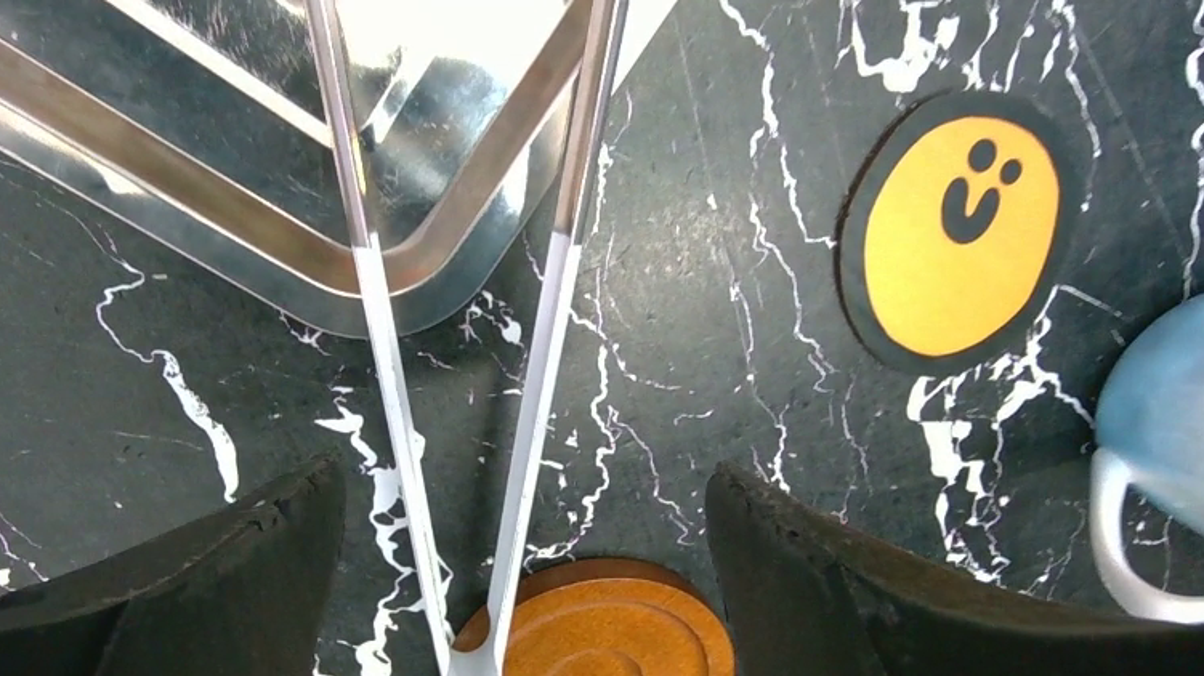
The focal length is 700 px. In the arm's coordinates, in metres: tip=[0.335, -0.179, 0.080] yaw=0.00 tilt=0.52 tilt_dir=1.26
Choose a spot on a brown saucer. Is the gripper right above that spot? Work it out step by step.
Brown saucer: pixel (619, 660)
Where the gripper would land: (488, 369)
Gap right in the picture ≈ 0.045 m
Gap up in the picture ≈ -0.115 m
Picture right, in the arm's axes = (cos(yaw), sin(yaw)) = (cos(0.00), sin(0.00)) = (1.000, 0.000)
Picture up, in the arm's axes = (-sin(yaw), cos(yaw)) = (0.000, 1.000)
Move = gap right × picture right + gap up × picture up = 0.045 × (1.000, 0.000) + (-0.115) × (0.000, 1.000) = (0.045, -0.115) m
Target = tip + move = (0.335, -0.179) + (0.045, -0.115) = (0.380, -0.294) m
Distance to move = √(0.045² + (-0.115)²) = 0.123 m
Lined up (within 0.02 m)? 0.123 ≥ 0.02, so no
